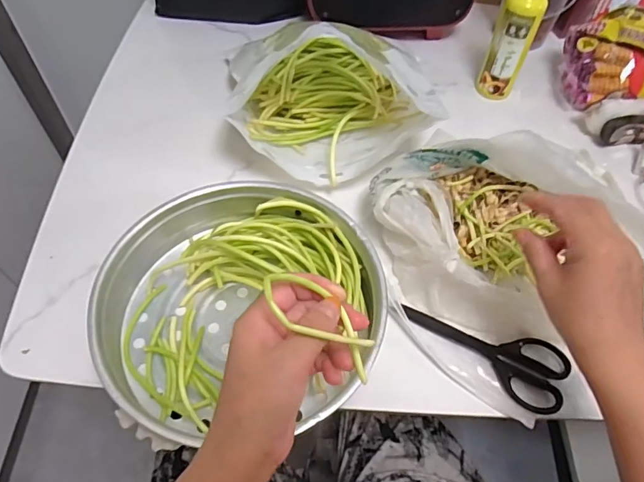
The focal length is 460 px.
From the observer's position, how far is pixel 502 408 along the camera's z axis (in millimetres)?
423

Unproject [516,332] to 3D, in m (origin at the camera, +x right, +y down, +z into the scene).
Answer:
(0.193, 0.091, 0.462)

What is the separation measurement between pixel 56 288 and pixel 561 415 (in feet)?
1.686

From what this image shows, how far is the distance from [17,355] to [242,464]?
1.014ft

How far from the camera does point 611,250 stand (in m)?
0.323

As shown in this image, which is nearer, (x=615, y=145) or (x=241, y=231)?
(x=241, y=231)

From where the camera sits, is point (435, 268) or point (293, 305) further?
point (435, 268)

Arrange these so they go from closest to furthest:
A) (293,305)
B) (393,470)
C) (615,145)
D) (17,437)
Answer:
(293,305) < (393,470) < (615,145) < (17,437)

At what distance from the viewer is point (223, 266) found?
0.459 metres

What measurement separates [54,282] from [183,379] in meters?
0.194

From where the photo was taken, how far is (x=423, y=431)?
0.592 meters

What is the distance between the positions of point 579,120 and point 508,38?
0.157m

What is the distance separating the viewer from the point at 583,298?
0.323 meters

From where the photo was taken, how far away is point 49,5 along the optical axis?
1.049 meters

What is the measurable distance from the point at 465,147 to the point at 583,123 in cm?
23.7

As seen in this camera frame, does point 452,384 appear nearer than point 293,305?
No

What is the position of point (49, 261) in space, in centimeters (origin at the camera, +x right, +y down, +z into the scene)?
(-29.7, 2.2, 50.6)

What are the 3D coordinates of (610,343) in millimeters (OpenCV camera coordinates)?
(194, 69, 312)

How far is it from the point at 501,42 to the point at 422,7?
146 millimetres

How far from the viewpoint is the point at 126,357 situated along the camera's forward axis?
44.0 cm

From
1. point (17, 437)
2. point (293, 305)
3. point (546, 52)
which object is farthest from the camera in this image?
point (17, 437)

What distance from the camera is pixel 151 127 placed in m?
0.659

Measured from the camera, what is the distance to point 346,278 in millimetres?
470
